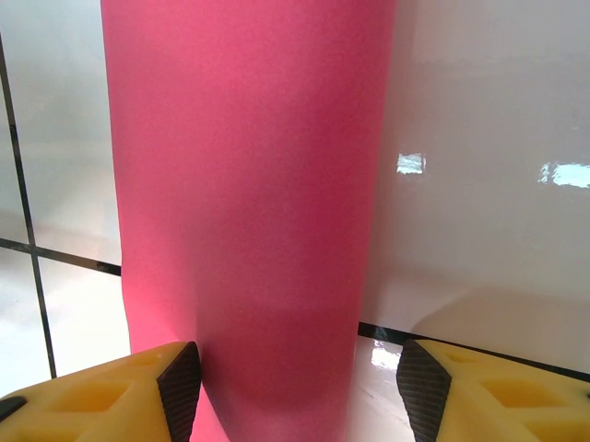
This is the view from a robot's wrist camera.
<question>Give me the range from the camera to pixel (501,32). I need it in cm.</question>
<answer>6.9 centimetres</answer>
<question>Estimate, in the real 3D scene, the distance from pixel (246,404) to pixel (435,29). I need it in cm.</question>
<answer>9.5 centimetres</answer>
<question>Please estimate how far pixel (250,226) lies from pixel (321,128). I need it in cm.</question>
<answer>2.5 centimetres</answer>
